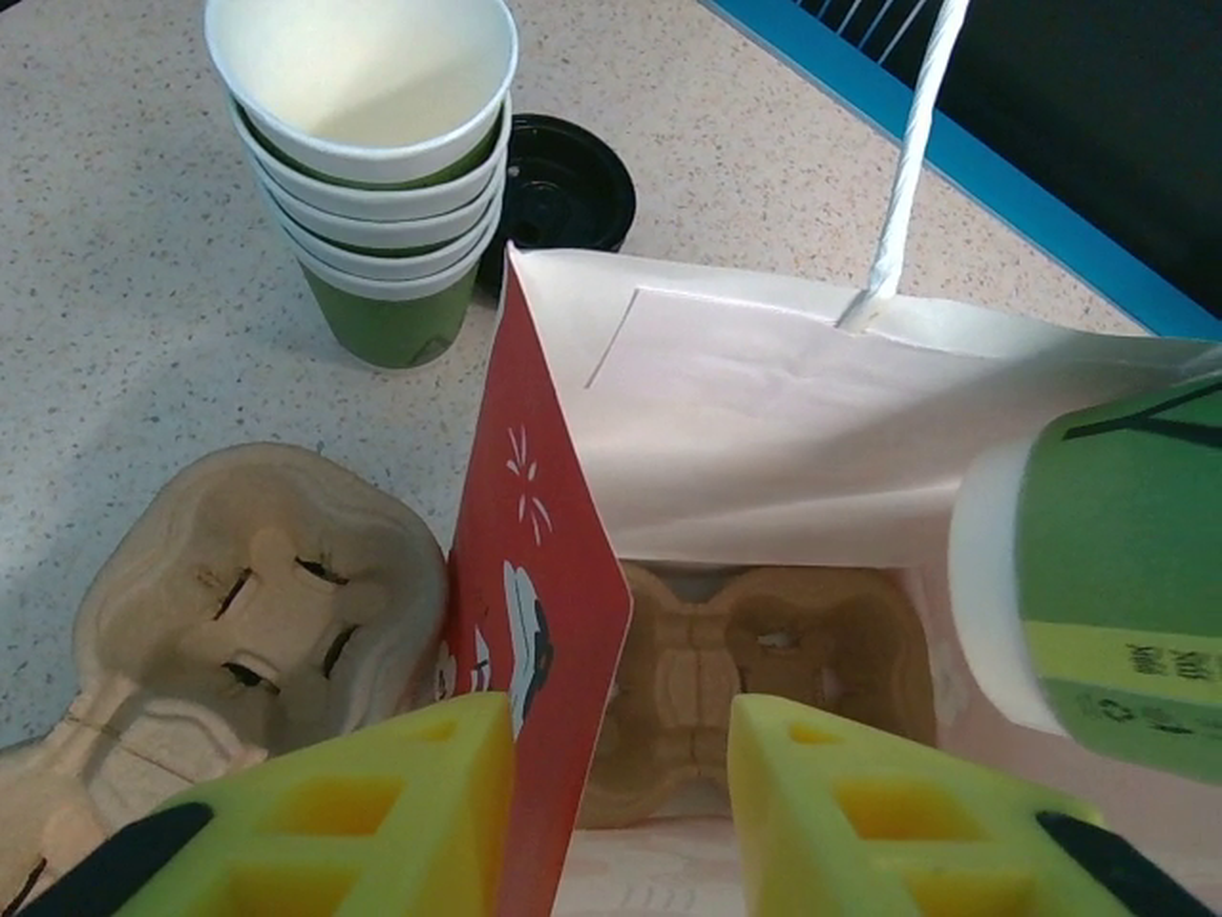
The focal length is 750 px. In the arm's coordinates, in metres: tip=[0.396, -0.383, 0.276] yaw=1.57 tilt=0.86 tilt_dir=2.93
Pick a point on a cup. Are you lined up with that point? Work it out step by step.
Cup: at (1127, 575)
Spot straight below the gripper: (483, 736)
Error right in the picture: about 0.082 m
Error up in the picture: about 0.024 m
Picture right, in the arm's axes = (cos(yaw), sin(yaw)) = (cos(1.57), sin(1.57)) = (0.001, 1.000)
Picture up, in the arm's axes = (-sin(yaw), cos(yaw)) = (-1.000, 0.001)
Move = error right * picture right + error up * picture up = 0.082 * (0.001, 1.000) + 0.024 * (-1.000, 0.001) = (-0.024, 0.082) m
Goal = tip + move = (0.396, -0.383) + (-0.024, 0.082) = (0.372, -0.301) m
Length of the move = sqrt((-0.024)^2 + 0.082^2) = 0.085 m
Lined up (within 0.02 m)? 0.085 >= 0.02, so no
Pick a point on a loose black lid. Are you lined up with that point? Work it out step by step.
Loose black lid: at (562, 184)
Spot straight below the gripper: (483, 736)
Error right in the picture: about 0.019 m
Error up in the picture: about 0.270 m
Picture right, in the arm's axes = (cos(yaw), sin(yaw)) = (cos(1.57), sin(1.57)) = (0.001, 1.000)
Picture up, in the arm's axes = (-sin(yaw), cos(yaw)) = (-1.000, 0.001)
Move = error right * picture right + error up * picture up = 0.019 * (0.001, 1.000) + 0.270 * (-1.000, 0.001) = (-0.270, 0.019) m
Goal = tip + move = (0.396, -0.383) + (-0.270, 0.019) = (0.126, -0.364) m
Length of the move = sqrt((-0.270)^2 + 0.019^2) = 0.271 m
Lined up (within 0.02 m)? 0.271 >= 0.02, so no
